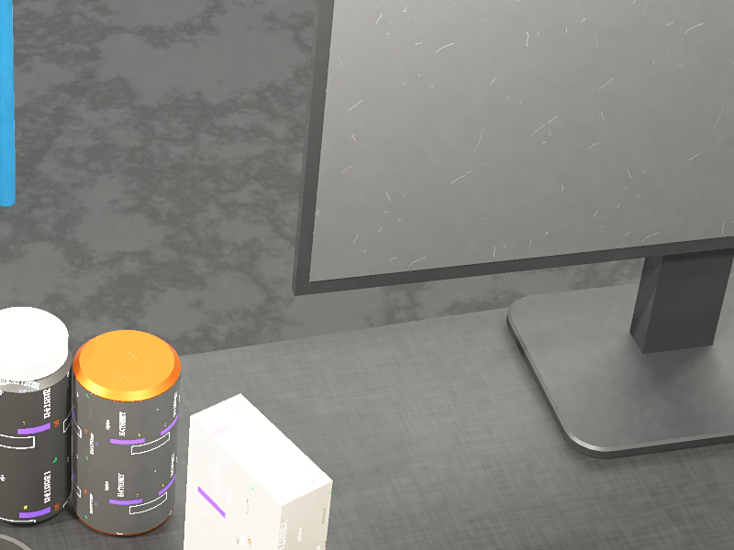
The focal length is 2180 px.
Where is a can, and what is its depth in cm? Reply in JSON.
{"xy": [125, 432], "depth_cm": 132.4}
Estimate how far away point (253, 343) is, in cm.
294.9
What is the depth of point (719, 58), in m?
1.392
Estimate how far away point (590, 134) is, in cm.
140.1
